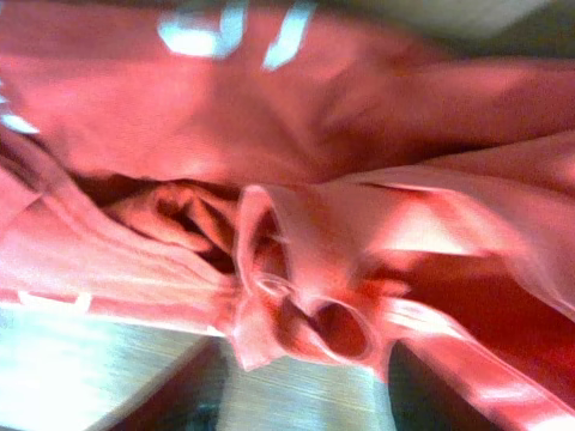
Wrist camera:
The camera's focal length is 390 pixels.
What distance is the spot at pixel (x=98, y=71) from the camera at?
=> about 14.0 cm
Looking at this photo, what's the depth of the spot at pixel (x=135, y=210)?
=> about 15.1 cm
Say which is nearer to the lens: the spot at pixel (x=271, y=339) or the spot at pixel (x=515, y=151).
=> the spot at pixel (x=515, y=151)
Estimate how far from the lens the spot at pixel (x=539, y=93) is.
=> about 12.8 cm
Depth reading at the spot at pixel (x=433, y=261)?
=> about 14.5 cm
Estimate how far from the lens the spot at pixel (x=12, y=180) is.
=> about 14.4 cm
